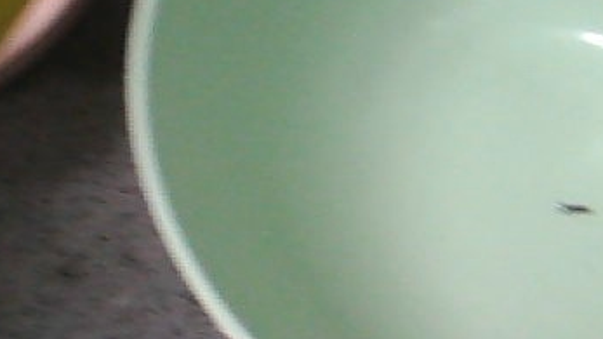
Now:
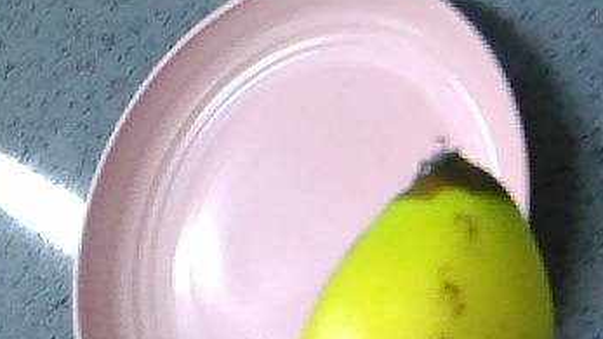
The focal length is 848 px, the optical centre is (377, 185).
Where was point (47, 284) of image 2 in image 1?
out of view
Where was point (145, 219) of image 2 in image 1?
out of view
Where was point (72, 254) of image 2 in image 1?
out of view
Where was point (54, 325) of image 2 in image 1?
out of view
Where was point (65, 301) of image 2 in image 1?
out of view
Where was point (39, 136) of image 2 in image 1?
out of view
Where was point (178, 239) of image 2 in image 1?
out of view
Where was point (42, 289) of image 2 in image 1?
out of view
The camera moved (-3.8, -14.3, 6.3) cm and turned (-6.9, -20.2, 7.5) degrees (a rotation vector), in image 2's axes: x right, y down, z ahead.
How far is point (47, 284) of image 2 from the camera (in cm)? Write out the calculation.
Same point in image 1: out of view, so can't triangulate
Depth by eye ≈ 39.6 cm
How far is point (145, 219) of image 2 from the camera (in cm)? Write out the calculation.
Same point in image 1: out of view, so can't triangulate
Depth by eye ≈ 36.0 cm
